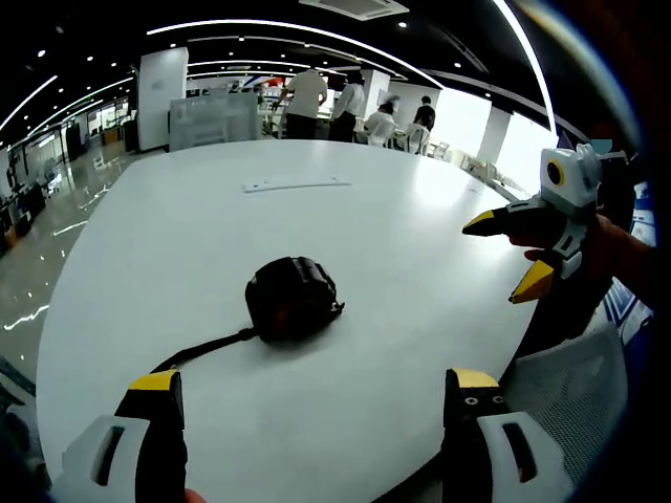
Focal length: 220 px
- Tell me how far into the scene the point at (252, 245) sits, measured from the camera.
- approx. 0.328 metres
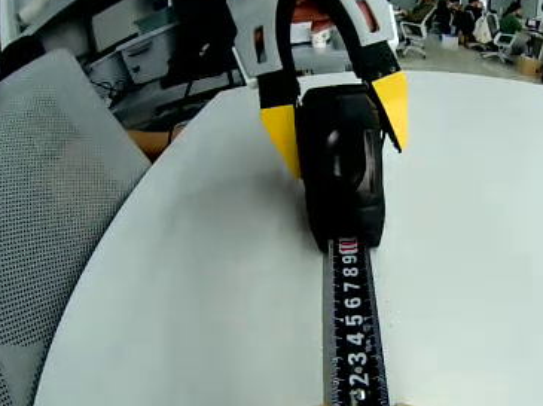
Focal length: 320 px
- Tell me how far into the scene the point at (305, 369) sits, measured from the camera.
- approx. 0.130 metres
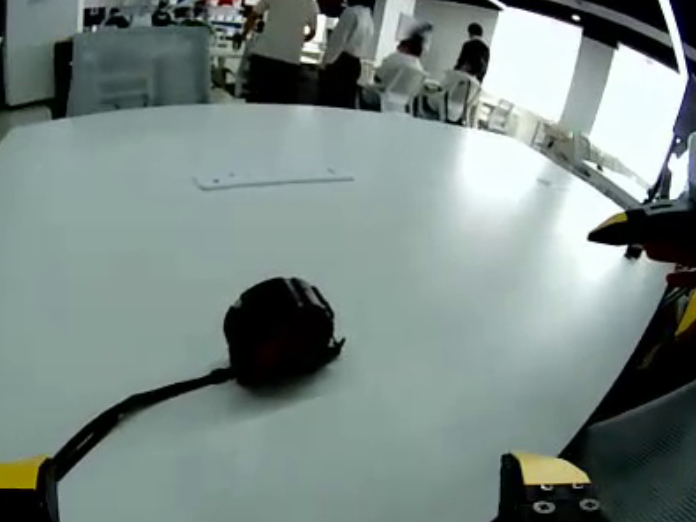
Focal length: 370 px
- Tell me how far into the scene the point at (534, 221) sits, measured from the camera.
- approx. 0.747 metres
